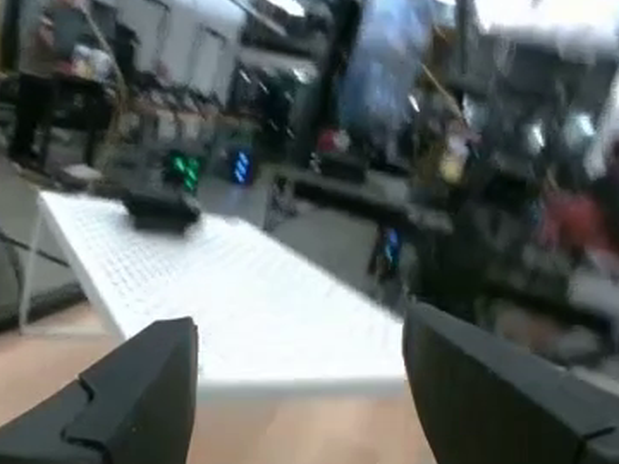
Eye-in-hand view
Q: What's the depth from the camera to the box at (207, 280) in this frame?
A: 372 mm
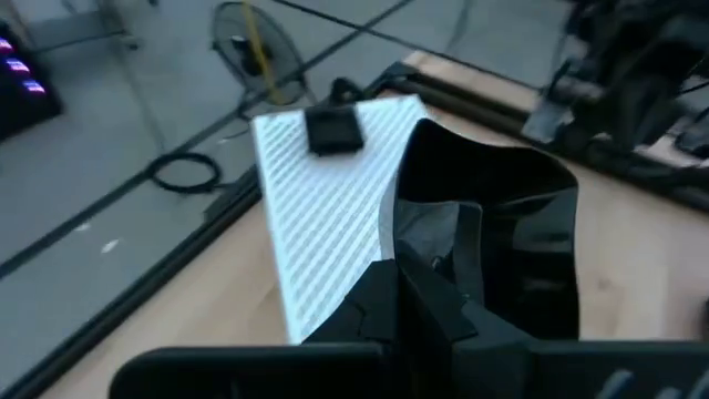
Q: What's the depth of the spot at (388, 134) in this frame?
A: 431 mm
